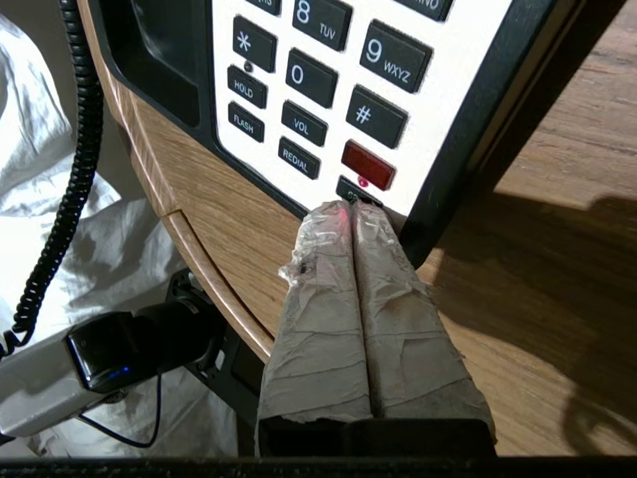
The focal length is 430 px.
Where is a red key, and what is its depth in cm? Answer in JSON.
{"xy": [368, 164], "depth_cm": 10.0}
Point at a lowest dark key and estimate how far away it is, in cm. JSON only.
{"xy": [353, 192], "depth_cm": 11.0}
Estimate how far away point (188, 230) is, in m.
0.24
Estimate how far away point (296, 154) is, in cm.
11.4
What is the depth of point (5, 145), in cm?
44.4
